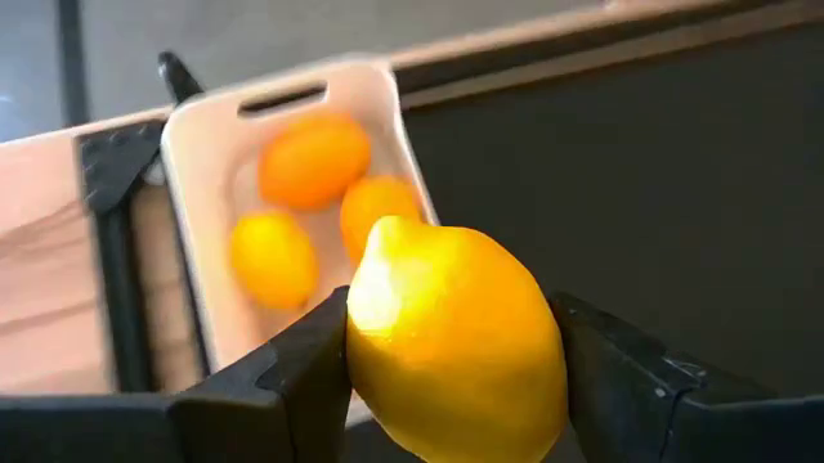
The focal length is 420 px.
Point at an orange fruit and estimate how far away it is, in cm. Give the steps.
Pixel: (316, 156)
Endpoints: (269, 201), (355, 121)
Apparent span = √((355 - 269)² + (201 - 121)²) = 117 px
Actual span ≈ 7.7 cm
Depth = focal length · actual span / apparent span = 420 · 7.7 / 117 = 27.6 cm
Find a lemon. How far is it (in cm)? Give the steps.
Pixel: (273, 256)
Endpoints: (274, 212), (274, 308)
Apparent span = 308 - 212 = 96 px
Actual span ≈ 6.0 cm
Depth = focal length · actual span / apparent span = 420 · 6.0 / 96 = 26.2 cm
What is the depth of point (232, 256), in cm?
25.9
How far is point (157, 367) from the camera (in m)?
0.28
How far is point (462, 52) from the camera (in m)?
0.35
